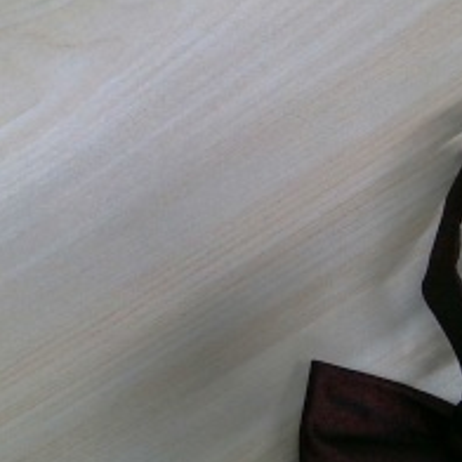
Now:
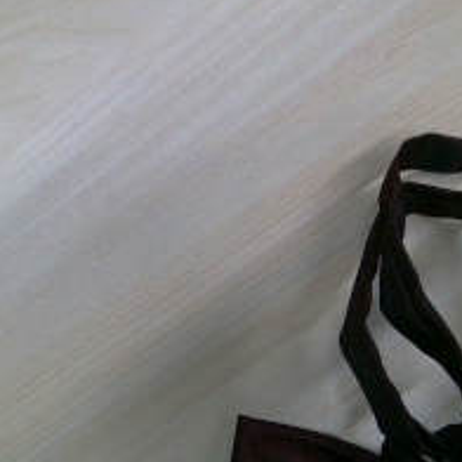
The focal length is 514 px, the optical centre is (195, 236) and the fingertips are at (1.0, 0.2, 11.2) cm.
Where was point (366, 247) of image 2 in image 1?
[447, 201]
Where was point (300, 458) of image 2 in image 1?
[375, 404]
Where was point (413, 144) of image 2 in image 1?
out of view
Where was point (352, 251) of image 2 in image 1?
[432, 204]
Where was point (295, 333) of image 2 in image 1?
[374, 281]
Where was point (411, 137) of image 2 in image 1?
out of view
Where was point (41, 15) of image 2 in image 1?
out of view
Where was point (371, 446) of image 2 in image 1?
[449, 395]
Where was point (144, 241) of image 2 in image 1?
[223, 185]
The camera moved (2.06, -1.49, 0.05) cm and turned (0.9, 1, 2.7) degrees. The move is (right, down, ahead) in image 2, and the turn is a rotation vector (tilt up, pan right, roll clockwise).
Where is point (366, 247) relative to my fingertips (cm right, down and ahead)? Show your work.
Same point in image 1: (447, 201)
Lens distortion: small
With the camera's turn undone = (447, 201) rotated by (-0.9, -1, -2.7) degrees = (434, 198)
Shift in x = 434 - 366 = 68 px
Pixels from centre = 434 - 195 = 239 px
Depth = (focal length · move right - pixels from centre · move ahead) / shift = (514 · 2.06 - 239 · 0.05) / 68 = (1058.84 - 11.95) / 68 = 1046.89 / 68 = 15.4 cm
Right of the camera = (x - centre x) · depth / focal length = (366 - 195) · 15.4 / 514 = 5.1 cm
Down from the camera = (y - centre y) · depth / focal length = (247 - 236) · 15.4 / 514 = 0.3 cm
From the fingertips = (right, down, depth) - fingertips = (5.1, 0.3, 15.4) - (1.0, 0.2, 11.2) = (4.1, 0.1, 4.2) cm
Between the fingers? no
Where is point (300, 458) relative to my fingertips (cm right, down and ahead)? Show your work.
Same point in image 1: (375, 404)
Lens distortion: small
With the camera's turn undone = (375, 404) rotated by (-0.9, -1, -2.7) degrees = (374, 403)
Shift in x = 374 - 300 = 74 px
Pixels from centre = 374 - 195 = 179 px
Depth = (focal length · move right - pixels from centre · move ahead) / shift = (514 · 2.06 - 179 · 0.05) / 74 = (1058.84 - 8.95) / 74 = 1049.89 / 74 = 14.2 cm
Right of the camera = (x - centre x) · depth / focal length = (300 - 195) · 14.2 / 514 = 2.9 cm
Down from the camera = (y - centre y) · depth / focal length = (458 - 236) · 14.2 / 514 = 6.1 cm
From the fingertips = (right, down, depth) - fingertips = (2.9, 6.1, 14.2) - (1.0, 0.2, 11.2) = (1.9, 5.9, 3.0) cm
Between the fingers? no
